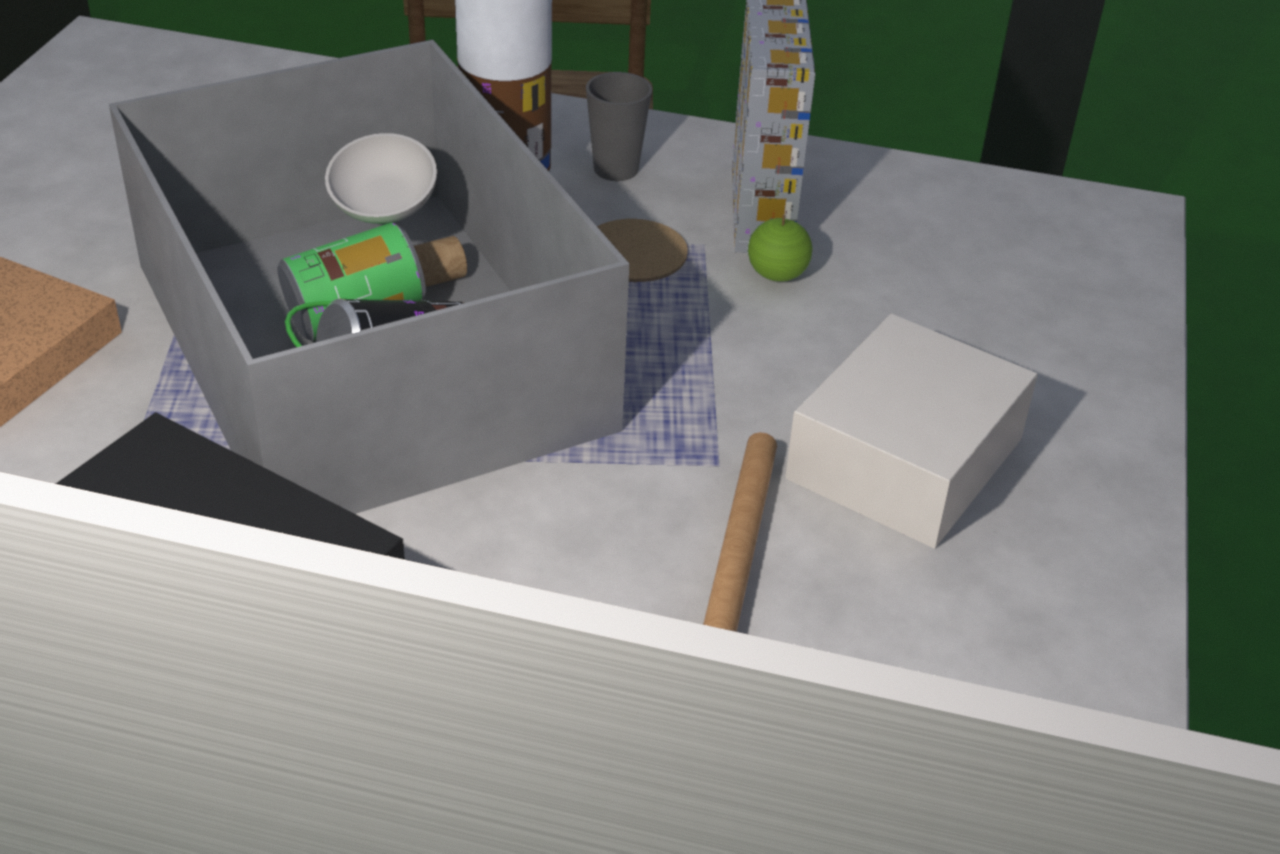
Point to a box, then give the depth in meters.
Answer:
(910, 428), 1.251 meters

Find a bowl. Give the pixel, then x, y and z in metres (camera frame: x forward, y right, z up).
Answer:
[381,178], at (1.449, -0.233, 0.224)

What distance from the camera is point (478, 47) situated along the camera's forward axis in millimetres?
1462

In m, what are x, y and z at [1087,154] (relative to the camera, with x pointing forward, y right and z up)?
(3.584, 0.998, 0.608)

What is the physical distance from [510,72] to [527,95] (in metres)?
0.031

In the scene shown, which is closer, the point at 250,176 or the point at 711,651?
the point at 711,651

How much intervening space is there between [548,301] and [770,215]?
0.377 metres

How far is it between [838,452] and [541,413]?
0.238 m

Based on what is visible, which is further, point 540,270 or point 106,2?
point 106,2

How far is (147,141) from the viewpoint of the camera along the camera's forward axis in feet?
4.659

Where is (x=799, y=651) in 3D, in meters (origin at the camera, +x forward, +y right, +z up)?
(0.747, 0.074, -0.104)

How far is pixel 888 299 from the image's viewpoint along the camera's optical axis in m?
1.505

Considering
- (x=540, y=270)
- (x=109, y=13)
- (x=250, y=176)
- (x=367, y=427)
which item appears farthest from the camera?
(x=109, y=13)

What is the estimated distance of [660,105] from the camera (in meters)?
3.676

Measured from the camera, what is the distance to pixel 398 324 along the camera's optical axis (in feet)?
3.822

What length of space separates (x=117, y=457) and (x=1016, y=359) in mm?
773

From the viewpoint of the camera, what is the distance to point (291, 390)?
115.4cm

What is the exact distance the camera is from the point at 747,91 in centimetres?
147.0

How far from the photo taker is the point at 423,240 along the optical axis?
60.74 inches
